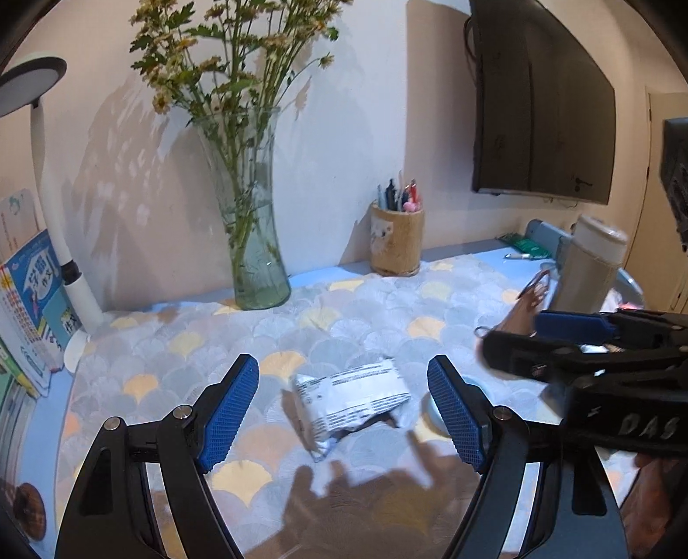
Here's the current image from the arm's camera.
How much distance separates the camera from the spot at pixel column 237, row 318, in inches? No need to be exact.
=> about 14 in
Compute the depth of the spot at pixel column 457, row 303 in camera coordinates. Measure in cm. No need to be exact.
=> about 39 cm
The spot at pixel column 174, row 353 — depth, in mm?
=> about 299 mm
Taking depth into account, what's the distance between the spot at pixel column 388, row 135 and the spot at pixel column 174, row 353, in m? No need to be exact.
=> about 0.48 m
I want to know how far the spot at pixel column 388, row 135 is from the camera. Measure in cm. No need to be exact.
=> about 42 cm
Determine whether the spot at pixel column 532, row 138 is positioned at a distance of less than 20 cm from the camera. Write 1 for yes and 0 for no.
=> 0
